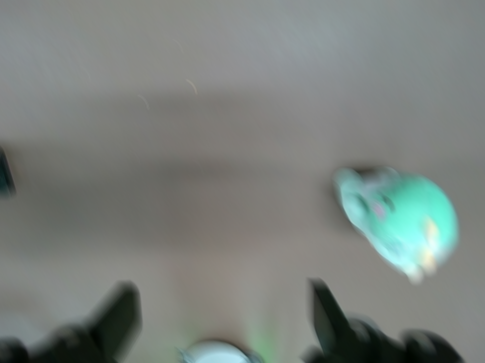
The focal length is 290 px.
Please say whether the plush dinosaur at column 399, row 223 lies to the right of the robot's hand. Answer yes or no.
yes
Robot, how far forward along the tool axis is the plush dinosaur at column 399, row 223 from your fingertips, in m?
0.187 m
